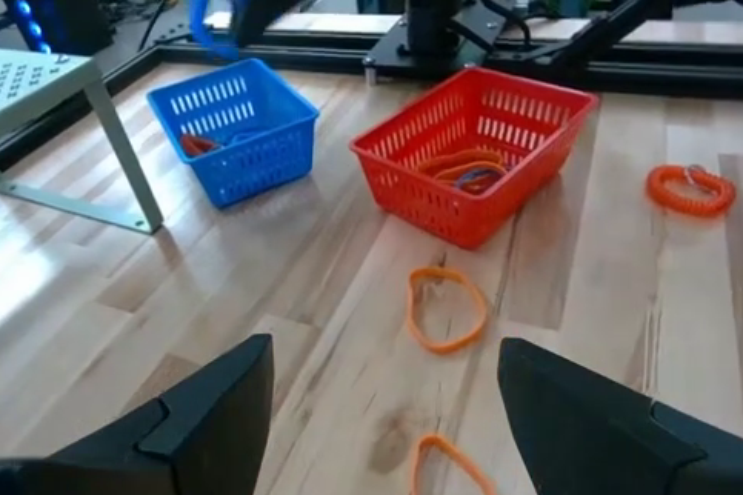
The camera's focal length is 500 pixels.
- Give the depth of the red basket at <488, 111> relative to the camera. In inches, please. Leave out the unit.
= 16.5
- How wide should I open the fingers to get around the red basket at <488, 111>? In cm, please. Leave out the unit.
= 16.3
